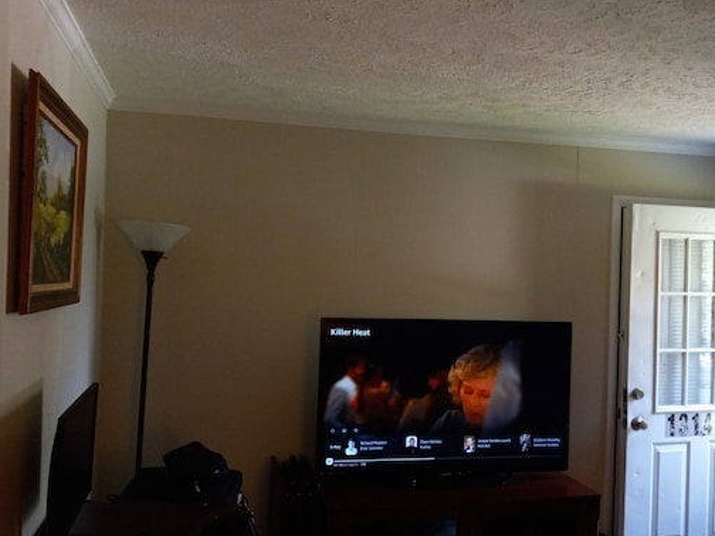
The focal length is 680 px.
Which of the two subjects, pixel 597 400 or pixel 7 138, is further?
pixel 597 400

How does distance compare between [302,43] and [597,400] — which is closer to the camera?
[302,43]

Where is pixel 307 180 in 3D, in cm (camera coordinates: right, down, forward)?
(-25, -44, 342)

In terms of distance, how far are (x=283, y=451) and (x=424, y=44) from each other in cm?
208

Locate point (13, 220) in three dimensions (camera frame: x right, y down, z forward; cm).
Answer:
(-82, -11, 167)

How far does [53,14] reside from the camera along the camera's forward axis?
6.78ft

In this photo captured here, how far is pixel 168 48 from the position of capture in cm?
249

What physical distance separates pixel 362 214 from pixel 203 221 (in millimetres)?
786

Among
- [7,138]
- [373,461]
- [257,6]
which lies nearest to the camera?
[7,138]

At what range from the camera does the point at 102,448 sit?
3.23 meters

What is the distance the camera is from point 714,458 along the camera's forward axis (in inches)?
140

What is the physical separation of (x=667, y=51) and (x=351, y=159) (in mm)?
1641

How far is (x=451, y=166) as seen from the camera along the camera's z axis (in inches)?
141

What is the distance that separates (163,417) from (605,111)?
253 centimetres

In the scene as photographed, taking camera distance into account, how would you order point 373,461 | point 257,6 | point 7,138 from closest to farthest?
point 7,138, point 257,6, point 373,461

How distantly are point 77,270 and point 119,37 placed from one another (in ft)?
2.69

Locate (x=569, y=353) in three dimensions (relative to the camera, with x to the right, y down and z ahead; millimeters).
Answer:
(1073, 434, 3370)

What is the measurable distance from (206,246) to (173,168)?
0.40 metres

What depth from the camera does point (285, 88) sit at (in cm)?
294

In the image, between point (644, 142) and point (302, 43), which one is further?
point (644, 142)

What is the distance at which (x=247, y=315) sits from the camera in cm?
336

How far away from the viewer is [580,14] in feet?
6.49

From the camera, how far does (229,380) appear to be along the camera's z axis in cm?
334
